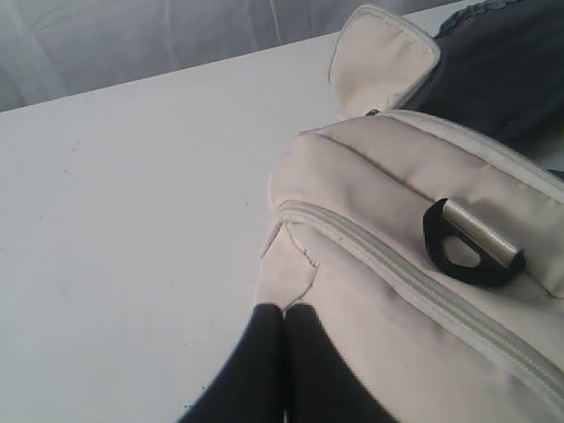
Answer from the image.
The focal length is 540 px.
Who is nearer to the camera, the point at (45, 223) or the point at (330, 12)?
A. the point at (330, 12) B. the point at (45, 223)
B.
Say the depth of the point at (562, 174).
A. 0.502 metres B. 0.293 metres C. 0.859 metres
B.
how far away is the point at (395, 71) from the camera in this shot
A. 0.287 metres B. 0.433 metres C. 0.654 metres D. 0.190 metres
B.
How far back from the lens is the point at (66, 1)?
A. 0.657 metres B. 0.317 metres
A.
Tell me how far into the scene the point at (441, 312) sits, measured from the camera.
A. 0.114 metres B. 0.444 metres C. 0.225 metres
C.
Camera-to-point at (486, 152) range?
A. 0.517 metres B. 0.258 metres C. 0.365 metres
B.
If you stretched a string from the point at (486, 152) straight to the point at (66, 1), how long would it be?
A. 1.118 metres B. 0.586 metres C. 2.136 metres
B.
